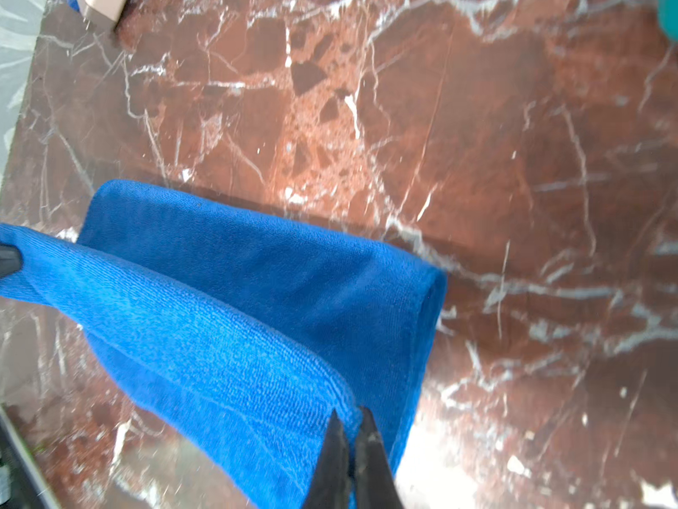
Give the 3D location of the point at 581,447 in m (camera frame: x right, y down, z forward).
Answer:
(0.106, 0.079, 0.122)

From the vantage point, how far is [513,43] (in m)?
0.144

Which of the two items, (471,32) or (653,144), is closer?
(653,144)

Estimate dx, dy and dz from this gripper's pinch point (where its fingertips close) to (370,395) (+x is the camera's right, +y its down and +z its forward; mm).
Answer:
(14, 16, 50)

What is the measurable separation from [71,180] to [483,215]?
0.425m

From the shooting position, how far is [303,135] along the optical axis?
0.198 m

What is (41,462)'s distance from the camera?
0.322 m

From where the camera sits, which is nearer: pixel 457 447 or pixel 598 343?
pixel 598 343

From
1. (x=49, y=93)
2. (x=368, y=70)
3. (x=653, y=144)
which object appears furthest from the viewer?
(x=49, y=93)

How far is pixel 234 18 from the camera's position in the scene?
9.26 inches

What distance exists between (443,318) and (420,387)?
0.115ft

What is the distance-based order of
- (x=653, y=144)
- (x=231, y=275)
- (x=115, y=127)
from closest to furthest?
(x=653, y=144), (x=231, y=275), (x=115, y=127)

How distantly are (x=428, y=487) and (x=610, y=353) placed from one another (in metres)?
0.105

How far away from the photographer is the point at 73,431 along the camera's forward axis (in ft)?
0.981

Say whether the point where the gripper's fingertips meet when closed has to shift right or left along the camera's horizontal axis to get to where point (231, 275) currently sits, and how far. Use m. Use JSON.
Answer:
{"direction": "left", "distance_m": 0.075}

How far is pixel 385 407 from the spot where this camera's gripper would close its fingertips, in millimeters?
55

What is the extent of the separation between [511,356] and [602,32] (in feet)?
0.480

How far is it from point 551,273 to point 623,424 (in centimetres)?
6.3

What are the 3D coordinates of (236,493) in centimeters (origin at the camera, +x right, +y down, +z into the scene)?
(-7.1, 15.6, 20.2)

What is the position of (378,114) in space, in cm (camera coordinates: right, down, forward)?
(2.4, -8.0, 17.5)

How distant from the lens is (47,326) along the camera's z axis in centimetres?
33.7

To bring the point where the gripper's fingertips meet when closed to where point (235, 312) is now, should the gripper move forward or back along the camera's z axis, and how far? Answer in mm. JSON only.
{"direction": "forward", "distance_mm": 34}

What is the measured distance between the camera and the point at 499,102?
0.145 m

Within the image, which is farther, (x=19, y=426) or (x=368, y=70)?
(x=19, y=426)

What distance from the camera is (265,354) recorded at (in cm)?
11.8

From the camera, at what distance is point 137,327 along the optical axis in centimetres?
15.2

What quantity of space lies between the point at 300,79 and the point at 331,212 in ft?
0.306
